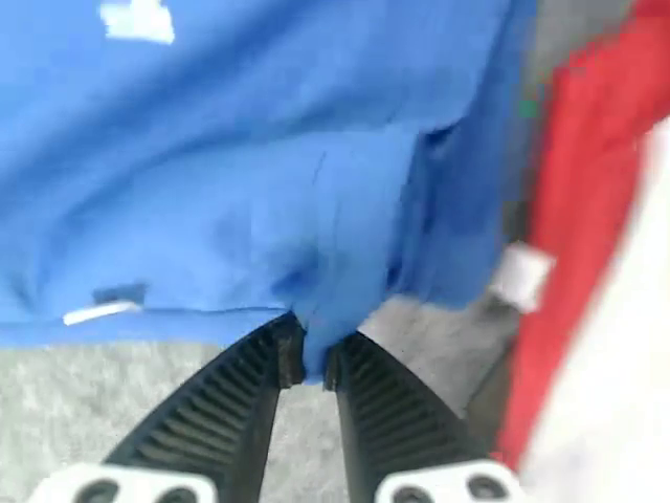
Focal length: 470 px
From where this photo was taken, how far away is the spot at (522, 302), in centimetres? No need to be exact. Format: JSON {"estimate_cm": 13}
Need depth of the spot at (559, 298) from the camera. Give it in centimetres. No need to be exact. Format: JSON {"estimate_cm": 12}
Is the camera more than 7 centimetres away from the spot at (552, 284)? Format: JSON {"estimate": true}
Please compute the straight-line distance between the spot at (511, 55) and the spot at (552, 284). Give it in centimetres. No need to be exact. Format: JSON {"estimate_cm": 6}
